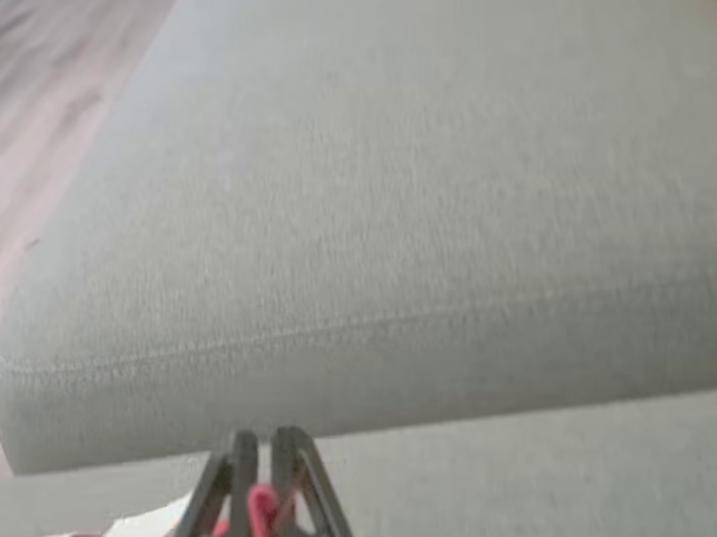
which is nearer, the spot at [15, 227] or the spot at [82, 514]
the spot at [82, 514]
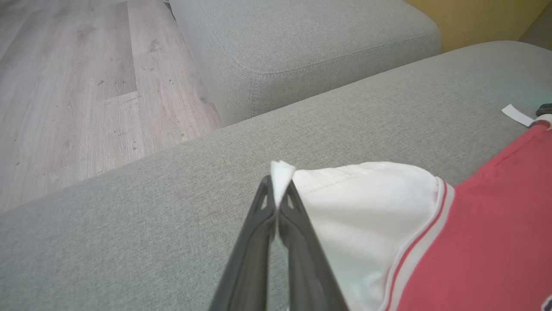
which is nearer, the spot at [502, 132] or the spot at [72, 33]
the spot at [502, 132]
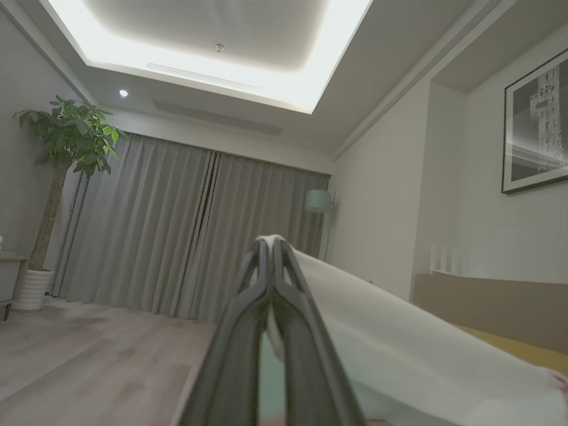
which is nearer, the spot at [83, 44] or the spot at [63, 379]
the spot at [63, 379]
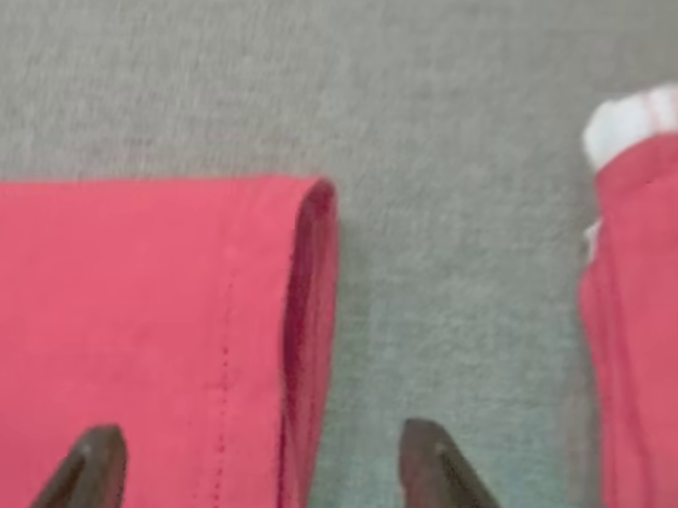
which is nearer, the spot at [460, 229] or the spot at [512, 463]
the spot at [512, 463]
